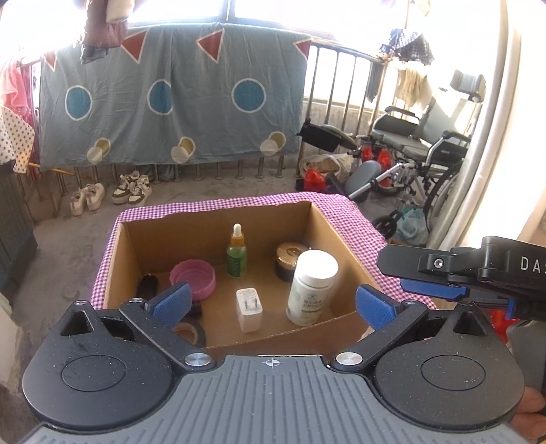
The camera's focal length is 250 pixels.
Q: Check whether the distance from the camera to the green dropper bottle at (x=236, y=254) is below 10 inches.
A: No
Q: Let me know the depth of the white-capped supplement bottle at (x=312, y=286).
A: ~11.3 inches
Q: Is the white charger plug at (x=248, y=309) more remote from the camera than the pink bowl at (x=195, y=277)?
A: No
Q: i need the depth for the patterned blue blanket at (x=171, y=96)
A: ~47.3 inches
Q: Work out how far the cardboard box at (x=327, y=229) is from the camera's viewpoint.
A: ~14.2 inches
